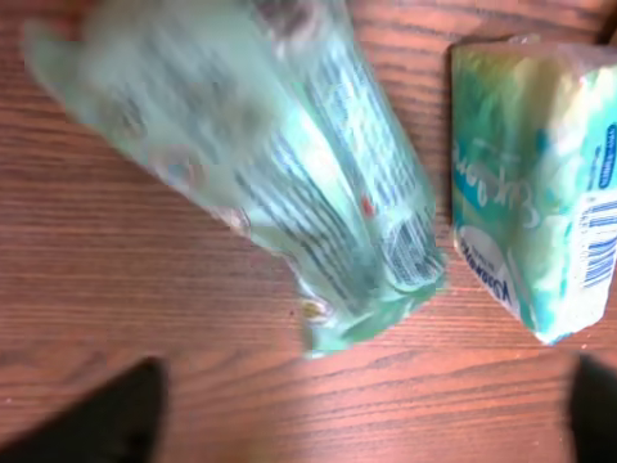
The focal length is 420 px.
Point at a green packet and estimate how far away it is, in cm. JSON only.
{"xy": [275, 167], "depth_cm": 11.0}
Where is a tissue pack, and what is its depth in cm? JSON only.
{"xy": [546, 180], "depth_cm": 9.4}
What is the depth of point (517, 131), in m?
0.099
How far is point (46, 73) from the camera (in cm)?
11.9
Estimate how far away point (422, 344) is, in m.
0.193
